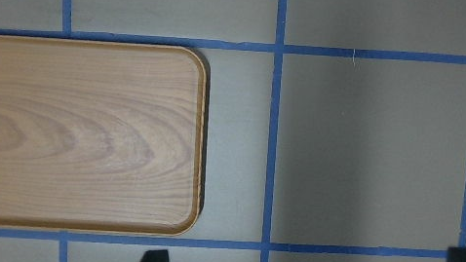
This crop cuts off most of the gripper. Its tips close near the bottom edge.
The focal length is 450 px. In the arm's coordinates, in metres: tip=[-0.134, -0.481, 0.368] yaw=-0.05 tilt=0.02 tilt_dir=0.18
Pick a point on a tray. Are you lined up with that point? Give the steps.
Tray: pixel (73, 135)
Spot straight below the gripper: (273, 114)
Gap right in the image: about -0.232 m
Gap up in the image: about -0.022 m
Image right, in the arm's axes = (cos(yaw), sin(yaw)) = (cos(-0.05), sin(-0.05)) = (0.999, -0.050)
Image up, in the arm's axes = (-sin(yaw), cos(yaw)) = (0.050, 0.999)
Move = gap right * image right + gap up * image up = -0.232 * (0.999, -0.050) + (-0.022) * (0.050, 0.999) = (-0.233, -0.010) m
New position = tip + move = (-0.134, -0.481) + (-0.233, -0.010) = (-0.367, -0.491) m
Distance to move = sqrt((-0.233)^2 + (-0.010)^2) = 0.233 m
Lined up (within 0.02 m)? 0.233 >= 0.02, so no
